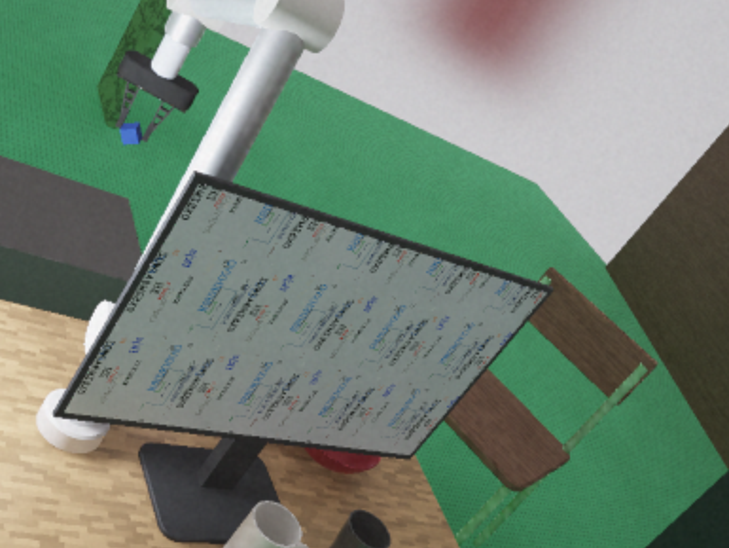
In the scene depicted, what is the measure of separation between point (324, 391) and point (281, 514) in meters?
0.174

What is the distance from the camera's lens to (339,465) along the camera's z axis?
144.7cm

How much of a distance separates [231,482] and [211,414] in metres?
0.180

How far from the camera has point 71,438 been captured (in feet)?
3.876

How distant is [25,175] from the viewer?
2.700 metres

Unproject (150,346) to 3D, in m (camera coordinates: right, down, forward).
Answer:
(-0.252, 0.085, 1.044)

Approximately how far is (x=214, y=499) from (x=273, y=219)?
490 millimetres

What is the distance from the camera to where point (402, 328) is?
3.969ft

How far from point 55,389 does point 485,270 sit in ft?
2.087

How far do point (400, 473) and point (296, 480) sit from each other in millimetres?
257

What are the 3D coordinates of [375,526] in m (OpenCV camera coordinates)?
(0.016, 0.368, 1.312)

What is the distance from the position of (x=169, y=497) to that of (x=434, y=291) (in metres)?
0.463

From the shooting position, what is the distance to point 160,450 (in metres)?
1.289

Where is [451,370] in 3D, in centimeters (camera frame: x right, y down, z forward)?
(12.7, 14.2, 131.8)

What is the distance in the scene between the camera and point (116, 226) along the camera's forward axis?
2769 millimetres

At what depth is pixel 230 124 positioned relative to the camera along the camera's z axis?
1040mm

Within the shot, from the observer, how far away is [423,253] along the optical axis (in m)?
1.129

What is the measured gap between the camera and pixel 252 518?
1145 millimetres
